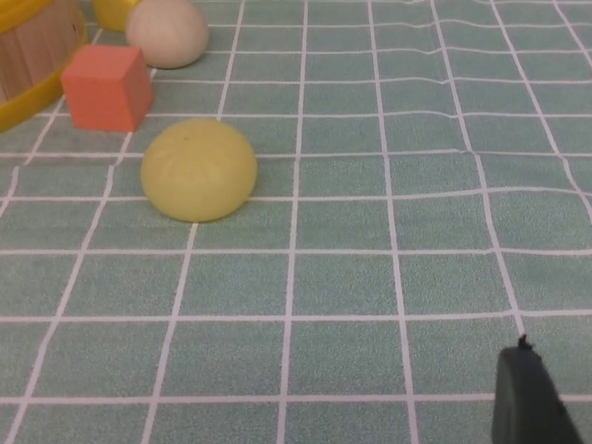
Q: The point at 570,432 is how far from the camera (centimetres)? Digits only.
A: 8.3
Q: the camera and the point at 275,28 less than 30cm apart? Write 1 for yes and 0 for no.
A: 0
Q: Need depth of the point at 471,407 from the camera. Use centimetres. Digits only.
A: 23.7
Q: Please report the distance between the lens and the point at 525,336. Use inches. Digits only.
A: 10.0
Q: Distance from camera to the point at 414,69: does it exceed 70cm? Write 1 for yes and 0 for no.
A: 0
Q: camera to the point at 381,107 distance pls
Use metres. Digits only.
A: 0.392
